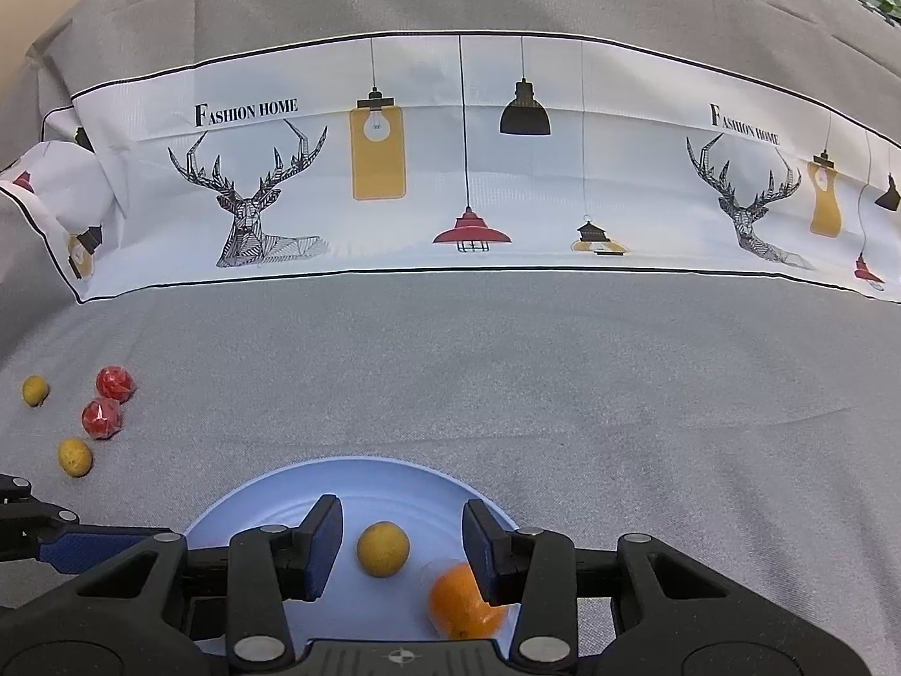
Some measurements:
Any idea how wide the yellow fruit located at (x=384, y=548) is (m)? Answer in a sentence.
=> The yellow fruit located at (x=384, y=548) measures 0.027 m across.
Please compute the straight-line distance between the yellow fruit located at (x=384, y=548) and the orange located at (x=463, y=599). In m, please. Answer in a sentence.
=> Between the yellow fruit located at (x=384, y=548) and the orange located at (x=463, y=599), the distance is 0.051 m.
